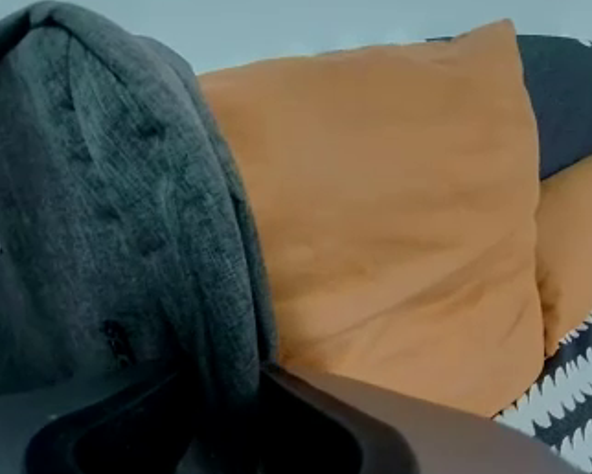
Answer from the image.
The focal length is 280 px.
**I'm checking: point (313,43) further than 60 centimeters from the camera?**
no

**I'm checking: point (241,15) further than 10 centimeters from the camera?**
yes

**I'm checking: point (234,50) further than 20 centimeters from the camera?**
yes

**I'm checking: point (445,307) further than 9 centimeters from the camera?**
yes

